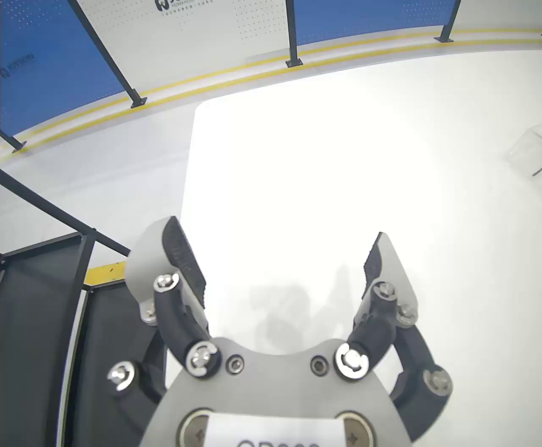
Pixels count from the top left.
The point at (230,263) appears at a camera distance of 19 cm.
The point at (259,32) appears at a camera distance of 152 cm.
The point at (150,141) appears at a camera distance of 149 cm.
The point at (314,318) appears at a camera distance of 16 cm.
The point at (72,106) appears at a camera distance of 170 cm.
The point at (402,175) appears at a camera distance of 23 cm.
